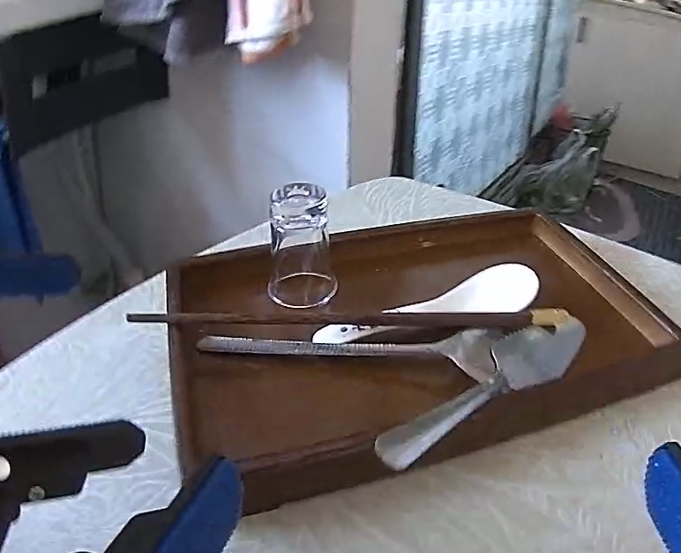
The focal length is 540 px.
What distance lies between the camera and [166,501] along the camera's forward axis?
0.740ft

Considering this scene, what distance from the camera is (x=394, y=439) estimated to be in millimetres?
191

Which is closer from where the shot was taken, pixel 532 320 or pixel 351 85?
pixel 532 320

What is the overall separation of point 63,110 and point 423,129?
0.682m

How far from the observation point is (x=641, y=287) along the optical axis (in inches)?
13.96

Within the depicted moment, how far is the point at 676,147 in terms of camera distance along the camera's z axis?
1.781 meters

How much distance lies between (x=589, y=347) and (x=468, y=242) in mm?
127

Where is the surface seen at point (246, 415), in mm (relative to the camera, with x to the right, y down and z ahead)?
(-48, 68, 261)

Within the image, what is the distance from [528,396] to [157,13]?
2.260ft

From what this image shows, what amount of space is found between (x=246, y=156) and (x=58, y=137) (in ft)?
1.081

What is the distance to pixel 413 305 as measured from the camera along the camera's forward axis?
1.008ft

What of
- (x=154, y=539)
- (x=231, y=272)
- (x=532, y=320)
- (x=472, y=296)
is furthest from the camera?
(x=231, y=272)

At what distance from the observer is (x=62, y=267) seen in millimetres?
210

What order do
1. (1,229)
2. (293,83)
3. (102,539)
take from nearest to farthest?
(102,539) < (293,83) < (1,229)

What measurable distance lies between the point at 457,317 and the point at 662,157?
6.631ft

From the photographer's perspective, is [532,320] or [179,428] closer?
[179,428]

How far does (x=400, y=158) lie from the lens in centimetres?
101.5

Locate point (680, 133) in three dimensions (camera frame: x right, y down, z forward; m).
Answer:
(1.286, -0.578, 1.741)

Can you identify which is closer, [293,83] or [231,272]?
[231,272]

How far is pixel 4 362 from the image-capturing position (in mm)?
1107

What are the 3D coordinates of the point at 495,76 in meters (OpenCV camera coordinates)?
(0.386, -0.527, 1.302)

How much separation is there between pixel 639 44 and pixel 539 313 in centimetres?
192.7

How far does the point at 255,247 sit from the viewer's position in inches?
13.87
